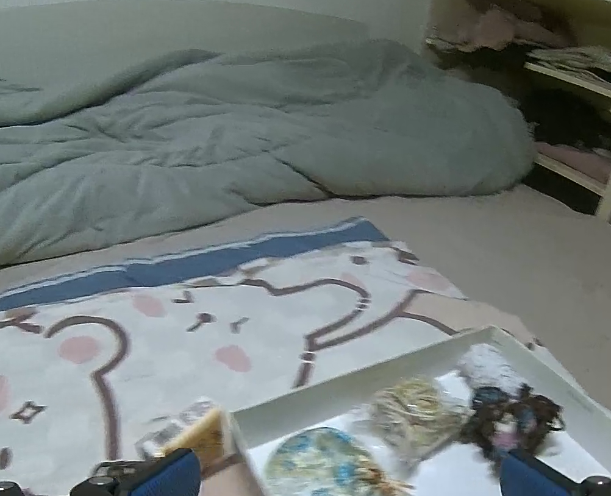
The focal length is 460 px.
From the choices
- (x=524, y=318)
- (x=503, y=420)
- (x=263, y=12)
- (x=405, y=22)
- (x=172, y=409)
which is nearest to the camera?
(x=503, y=420)

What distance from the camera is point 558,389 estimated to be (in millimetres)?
401

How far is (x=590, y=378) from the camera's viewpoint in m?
0.501

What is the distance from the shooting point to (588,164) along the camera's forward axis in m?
1.103

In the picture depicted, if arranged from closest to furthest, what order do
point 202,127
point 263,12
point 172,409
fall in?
1. point 172,409
2. point 202,127
3. point 263,12

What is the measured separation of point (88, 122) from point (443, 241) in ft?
2.428

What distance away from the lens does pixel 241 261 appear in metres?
0.636

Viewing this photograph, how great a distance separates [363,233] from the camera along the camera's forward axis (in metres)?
0.757

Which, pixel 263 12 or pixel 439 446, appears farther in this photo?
pixel 263 12

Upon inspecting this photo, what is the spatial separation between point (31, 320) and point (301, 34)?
111.1 centimetres

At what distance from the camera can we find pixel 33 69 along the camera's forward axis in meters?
0.930

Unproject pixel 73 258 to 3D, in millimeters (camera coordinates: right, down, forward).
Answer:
(-354, 0, 638)

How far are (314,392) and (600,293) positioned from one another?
63.5cm

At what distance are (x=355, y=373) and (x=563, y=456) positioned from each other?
22.5cm

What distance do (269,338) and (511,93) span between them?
4.261 feet

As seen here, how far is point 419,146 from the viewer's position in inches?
40.09

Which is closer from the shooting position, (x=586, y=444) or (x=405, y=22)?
(x=586, y=444)

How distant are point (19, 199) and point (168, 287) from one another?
314 mm

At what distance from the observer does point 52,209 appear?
2.052 feet

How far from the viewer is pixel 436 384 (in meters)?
0.403

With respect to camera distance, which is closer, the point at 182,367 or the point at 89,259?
the point at 182,367

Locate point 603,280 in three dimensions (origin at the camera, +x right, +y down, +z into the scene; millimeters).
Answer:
(575, 37, 755)

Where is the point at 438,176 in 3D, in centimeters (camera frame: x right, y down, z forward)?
(29.2, -16.9, 99.8)
